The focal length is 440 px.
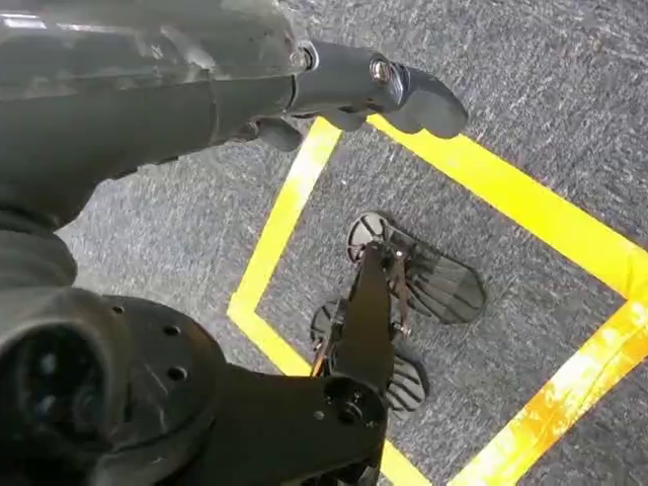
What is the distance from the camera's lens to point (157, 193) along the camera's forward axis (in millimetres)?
944

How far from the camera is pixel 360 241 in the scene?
2.113 feet

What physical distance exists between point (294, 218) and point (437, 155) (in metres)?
0.273

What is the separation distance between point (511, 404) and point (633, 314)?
7.65 inches

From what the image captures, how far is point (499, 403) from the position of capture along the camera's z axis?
56.7 cm

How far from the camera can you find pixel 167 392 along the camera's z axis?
200mm

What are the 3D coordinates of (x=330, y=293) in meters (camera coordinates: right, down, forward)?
(0.012, 0.082, 0.715)

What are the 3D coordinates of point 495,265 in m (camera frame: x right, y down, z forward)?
(0.222, 0.029, 0.543)

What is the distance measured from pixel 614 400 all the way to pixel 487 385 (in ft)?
0.497

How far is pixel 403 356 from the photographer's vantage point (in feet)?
2.116

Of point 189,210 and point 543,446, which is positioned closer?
point 543,446

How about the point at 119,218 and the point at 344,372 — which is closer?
the point at 344,372

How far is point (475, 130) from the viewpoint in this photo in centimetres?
53.1

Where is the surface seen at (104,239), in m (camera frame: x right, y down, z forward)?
(-0.523, -0.008, 1.084)

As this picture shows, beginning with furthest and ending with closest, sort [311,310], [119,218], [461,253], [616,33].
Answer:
[119,218] > [311,310] > [461,253] > [616,33]

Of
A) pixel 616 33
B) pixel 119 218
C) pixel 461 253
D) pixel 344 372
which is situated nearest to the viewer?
pixel 344 372

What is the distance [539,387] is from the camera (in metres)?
0.533

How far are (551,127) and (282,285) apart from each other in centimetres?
49.3

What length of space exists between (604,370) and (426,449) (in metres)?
0.289

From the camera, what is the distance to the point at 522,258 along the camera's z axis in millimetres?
520

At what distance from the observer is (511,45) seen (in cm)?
49.0

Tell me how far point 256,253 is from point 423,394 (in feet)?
1.244
